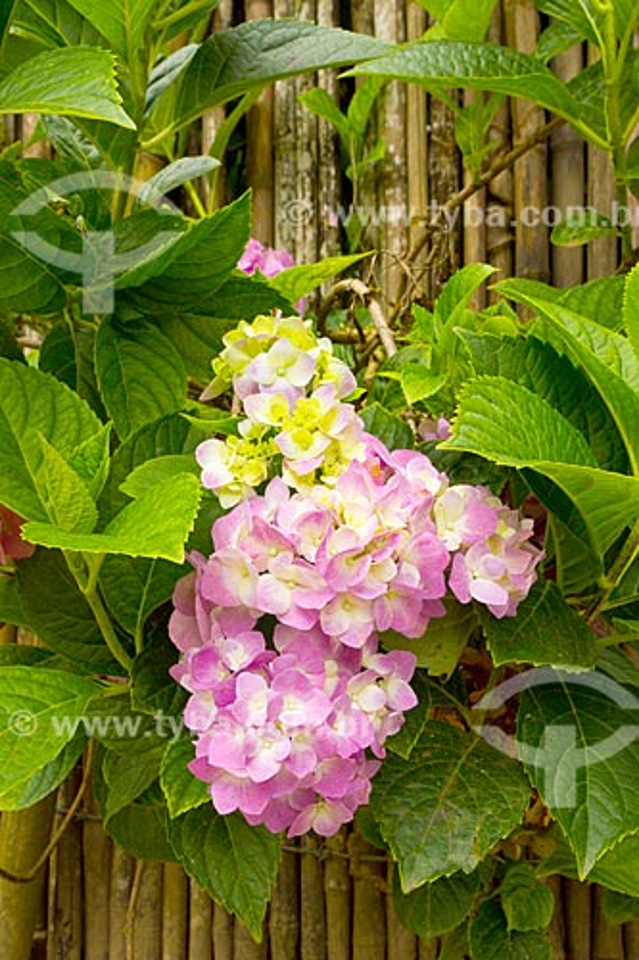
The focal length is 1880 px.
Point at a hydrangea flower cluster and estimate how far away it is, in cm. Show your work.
Position in the image: (321, 582)
Edges: (290, 832), (329, 344)
Size in pixels = sqrt((329 - 290)^2 + (832 - 344)^2) = 490 px
Actual size: about 25.1 cm
Depth = focal length * actual size / size in pixels = 1880 * 25.1 / 490 = 96.3 cm
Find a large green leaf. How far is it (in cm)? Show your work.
Position in the image: (478, 73)
Edges: (361, 64), (580, 104)
Size in pixels = sqrt((580 - 361)^2 + (104 - 64)^2) = 223 px
Actual size: about 14.0 cm
Depth = focal length * actual size / size in pixels = 1880 * 14.0 / 223 = 118.0 cm
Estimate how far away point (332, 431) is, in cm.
98.2
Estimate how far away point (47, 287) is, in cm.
108.5
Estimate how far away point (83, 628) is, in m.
1.047
